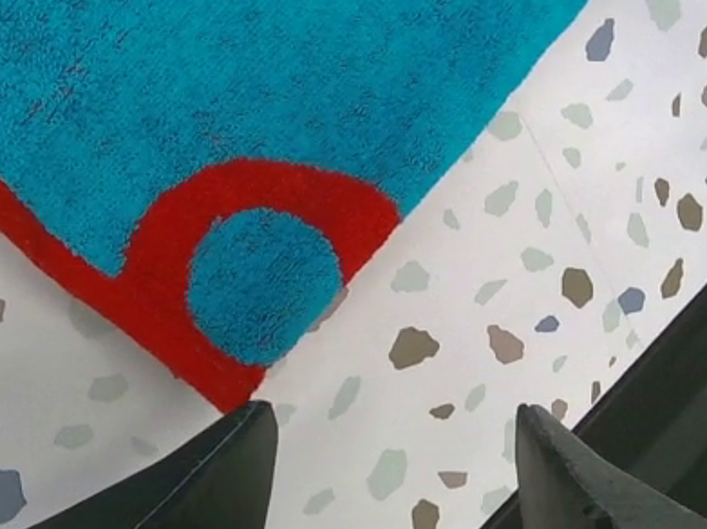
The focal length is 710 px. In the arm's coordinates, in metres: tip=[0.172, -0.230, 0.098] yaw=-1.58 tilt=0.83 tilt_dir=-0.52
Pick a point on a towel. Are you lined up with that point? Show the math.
Towel: pixel (196, 74)
Going straight down, the gripper lands at: (288, 350)
Gap right in the picture: about -0.024 m
Gap up in the picture: about 0.078 m
Picture right, in the arm's axes = (cos(yaw), sin(yaw)) = (cos(-1.58), sin(-1.58)) = (-0.009, -1.000)
Picture up, in the arm's axes = (-sin(yaw), cos(yaw)) = (1.000, -0.009)
Move = gap right * picture right + gap up * picture up = -0.024 * (-0.009, -1.000) + 0.078 * (1.000, -0.009) = (0.078, 0.023) m
Goal = tip + move = (0.172, -0.230) + (0.078, 0.023) = (0.250, -0.207) m
Length of the move = sqrt(0.078^2 + 0.023^2) = 0.081 m
Lined up (within 0.02 m)? 0.081 >= 0.02, so no
